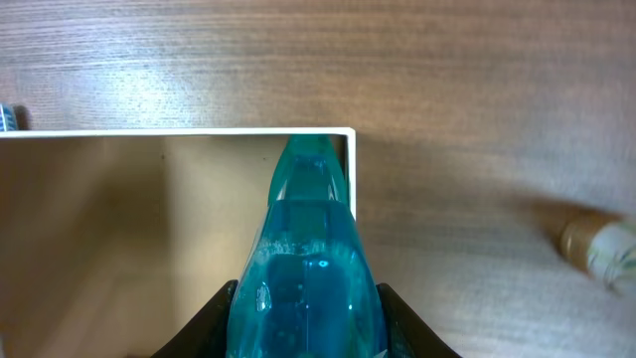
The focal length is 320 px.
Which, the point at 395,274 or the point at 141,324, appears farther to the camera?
the point at 141,324

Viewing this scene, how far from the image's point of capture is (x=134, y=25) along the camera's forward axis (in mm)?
230

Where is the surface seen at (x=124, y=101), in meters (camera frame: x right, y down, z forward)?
(-0.142, -0.056, 0.238)

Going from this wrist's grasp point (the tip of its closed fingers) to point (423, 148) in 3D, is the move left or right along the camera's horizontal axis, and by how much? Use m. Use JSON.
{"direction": "right", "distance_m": 0.076}

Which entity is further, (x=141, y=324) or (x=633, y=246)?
(x=141, y=324)

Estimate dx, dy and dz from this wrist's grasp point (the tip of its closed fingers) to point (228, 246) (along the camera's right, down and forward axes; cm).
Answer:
(-6.5, 1.7, 14.9)

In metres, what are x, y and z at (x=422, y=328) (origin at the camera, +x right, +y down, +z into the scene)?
(0.022, 0.031, 0.065)

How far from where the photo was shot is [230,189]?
238mm

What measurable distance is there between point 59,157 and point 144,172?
0.064 metres

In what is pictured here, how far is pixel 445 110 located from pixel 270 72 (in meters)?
0.124

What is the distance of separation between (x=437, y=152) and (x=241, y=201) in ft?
0.473

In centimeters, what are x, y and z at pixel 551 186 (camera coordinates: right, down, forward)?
(16.3, 0.6, 22.0)

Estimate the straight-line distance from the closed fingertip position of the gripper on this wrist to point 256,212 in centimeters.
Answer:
15.0

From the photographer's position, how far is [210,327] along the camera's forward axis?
63 mm

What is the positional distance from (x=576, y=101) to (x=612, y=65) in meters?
0.030

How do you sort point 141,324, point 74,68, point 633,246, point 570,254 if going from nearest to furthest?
1. point 633,246
2. point 570,254
3. point 74,68
4. point 141,324

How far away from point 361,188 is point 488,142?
92mm

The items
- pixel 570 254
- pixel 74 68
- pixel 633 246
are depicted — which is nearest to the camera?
pixel 633 246

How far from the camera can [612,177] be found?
0.216m

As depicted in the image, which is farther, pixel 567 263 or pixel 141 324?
pixel 141 324

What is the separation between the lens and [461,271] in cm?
23.3

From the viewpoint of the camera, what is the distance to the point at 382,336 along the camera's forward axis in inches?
2.87

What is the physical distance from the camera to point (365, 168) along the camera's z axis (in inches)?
9.02

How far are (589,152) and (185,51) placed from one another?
0.288 metres

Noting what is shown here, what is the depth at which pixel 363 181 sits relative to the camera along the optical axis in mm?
230

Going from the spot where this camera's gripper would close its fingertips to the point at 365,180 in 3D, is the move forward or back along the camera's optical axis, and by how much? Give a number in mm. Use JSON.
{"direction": "forward", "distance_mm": 135}

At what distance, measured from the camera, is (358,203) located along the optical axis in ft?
0.764
